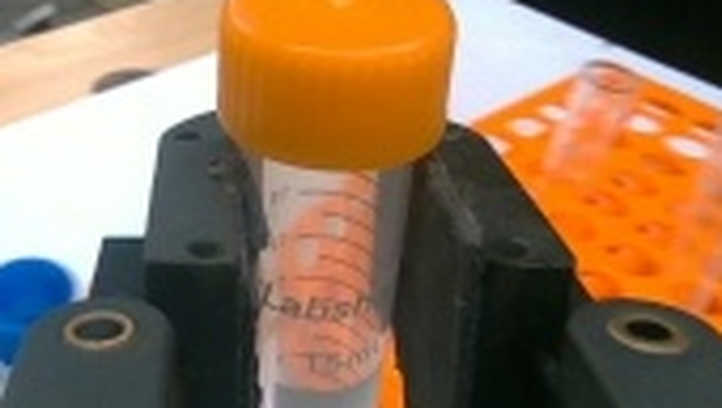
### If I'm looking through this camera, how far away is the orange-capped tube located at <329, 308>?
91 mm

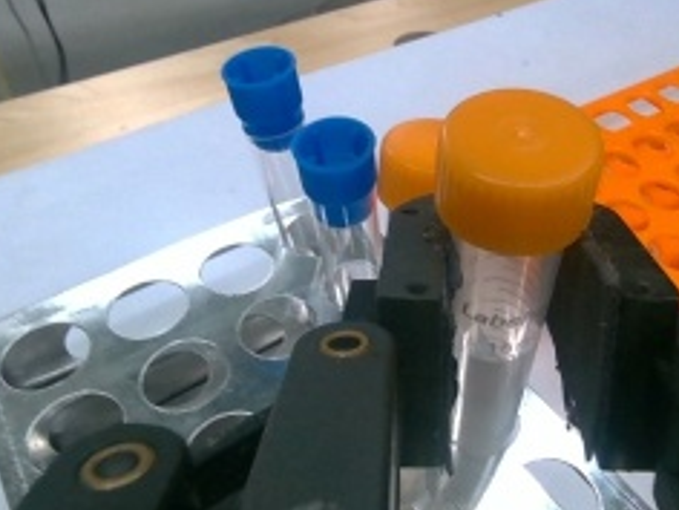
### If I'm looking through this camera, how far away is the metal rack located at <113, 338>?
154 mm

